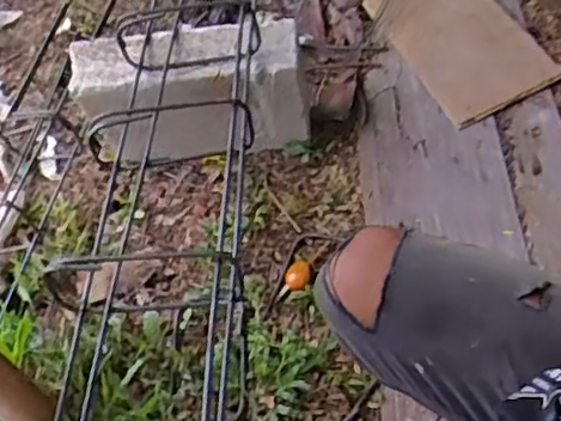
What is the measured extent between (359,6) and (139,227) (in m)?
0.584

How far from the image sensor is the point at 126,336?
0.958 metres

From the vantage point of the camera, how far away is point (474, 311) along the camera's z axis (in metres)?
0.561

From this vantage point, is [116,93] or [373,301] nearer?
[373,301]

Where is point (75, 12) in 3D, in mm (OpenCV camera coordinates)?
(-407, -394, 1437)

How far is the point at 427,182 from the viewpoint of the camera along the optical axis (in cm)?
105.4

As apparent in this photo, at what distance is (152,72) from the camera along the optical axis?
1.035 meters

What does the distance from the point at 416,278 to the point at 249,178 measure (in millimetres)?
593

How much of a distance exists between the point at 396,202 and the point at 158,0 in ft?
1.979

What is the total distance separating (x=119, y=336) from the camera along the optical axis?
95.7cm

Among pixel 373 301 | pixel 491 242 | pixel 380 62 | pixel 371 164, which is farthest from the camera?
pixel 380 62

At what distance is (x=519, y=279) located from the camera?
578 mm

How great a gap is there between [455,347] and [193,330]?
19.21 inches

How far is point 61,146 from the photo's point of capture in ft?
4.035

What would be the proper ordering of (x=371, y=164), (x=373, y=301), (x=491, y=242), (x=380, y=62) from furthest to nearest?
(x=380, y=62) → (x=371, y=164) → (x=491, y=242) → (x=373, y=301)

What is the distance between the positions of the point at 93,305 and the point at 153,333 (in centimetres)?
10.6

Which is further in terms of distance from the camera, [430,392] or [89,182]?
[89,182]

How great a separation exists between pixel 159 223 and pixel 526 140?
566 mm

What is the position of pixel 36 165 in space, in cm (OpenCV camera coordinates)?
(-41.3, -7.6, 122.0)

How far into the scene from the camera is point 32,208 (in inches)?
44.84

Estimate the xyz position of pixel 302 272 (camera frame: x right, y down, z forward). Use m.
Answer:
(0.031, 0.087, 1.014)

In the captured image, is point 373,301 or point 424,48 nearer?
point 373,301

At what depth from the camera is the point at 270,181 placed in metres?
1.137
